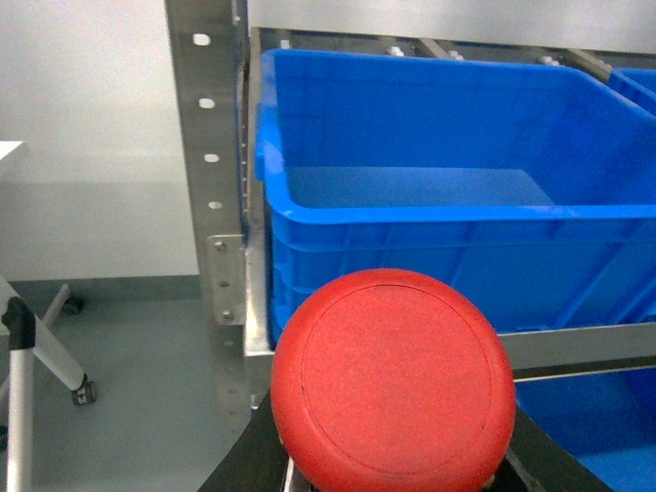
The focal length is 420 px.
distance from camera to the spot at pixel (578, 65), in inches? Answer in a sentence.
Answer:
Seen from the camera, the spot at pixel (578, 65) lies at a depth of 44.2 in.
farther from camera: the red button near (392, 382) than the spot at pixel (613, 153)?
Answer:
No
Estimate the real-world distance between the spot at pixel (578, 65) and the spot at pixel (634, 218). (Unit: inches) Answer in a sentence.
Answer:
The spot at pixel (578, 65) and the spot at pixel (634, 218) sit about 40.4 in from each other.
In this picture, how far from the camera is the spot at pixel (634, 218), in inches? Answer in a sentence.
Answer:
The spot at pixel (634, 218) appears at a camera distance of 12.8 in.
